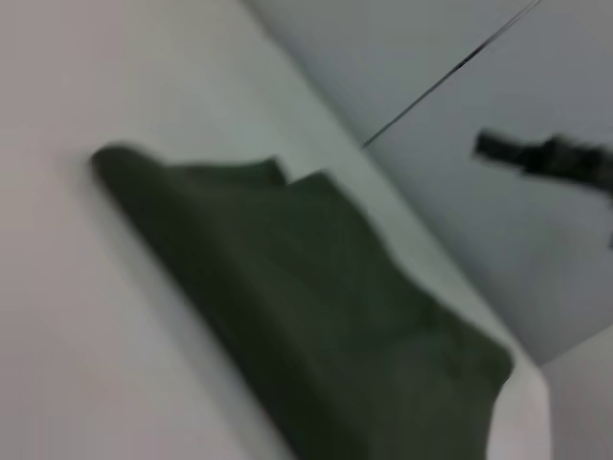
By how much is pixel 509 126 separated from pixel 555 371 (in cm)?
53.3

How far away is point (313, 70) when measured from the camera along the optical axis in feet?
2.81

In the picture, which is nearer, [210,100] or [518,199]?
[210,100]

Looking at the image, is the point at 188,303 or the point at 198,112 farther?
the point at 198,112

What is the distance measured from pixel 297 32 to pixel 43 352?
0.74 m

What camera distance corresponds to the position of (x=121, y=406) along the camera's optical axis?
0.22 m

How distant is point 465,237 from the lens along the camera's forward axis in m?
0.82

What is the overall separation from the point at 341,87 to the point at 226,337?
0.62 metres

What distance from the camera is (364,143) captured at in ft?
2.79

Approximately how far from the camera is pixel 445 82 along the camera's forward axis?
0.80 metres

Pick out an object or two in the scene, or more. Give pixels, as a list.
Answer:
- folded shirt [316,287]

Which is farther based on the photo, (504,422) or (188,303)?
(504,422)

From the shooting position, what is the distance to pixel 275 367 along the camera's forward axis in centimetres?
29.3

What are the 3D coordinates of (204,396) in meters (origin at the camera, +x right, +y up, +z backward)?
(-0.042, -0.071, -0.255)

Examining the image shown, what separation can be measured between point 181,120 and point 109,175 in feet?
0.47

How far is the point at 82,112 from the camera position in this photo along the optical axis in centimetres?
33.6

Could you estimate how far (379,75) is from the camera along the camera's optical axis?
0.83 meters

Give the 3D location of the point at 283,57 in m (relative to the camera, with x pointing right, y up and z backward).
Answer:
(-0.024, 0.262, -0.866)
